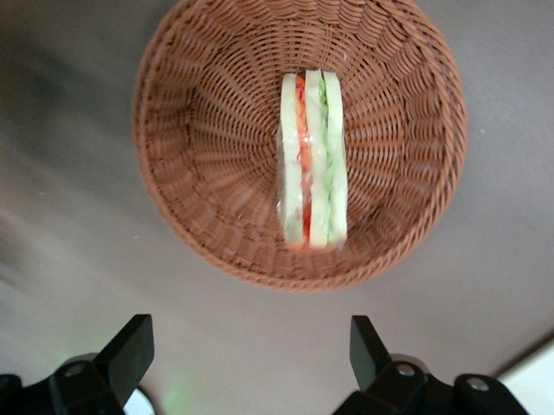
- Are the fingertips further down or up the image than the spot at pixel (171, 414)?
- up
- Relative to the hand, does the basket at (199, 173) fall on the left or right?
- left
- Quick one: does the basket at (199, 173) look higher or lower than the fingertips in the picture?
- higher
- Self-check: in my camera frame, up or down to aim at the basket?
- up
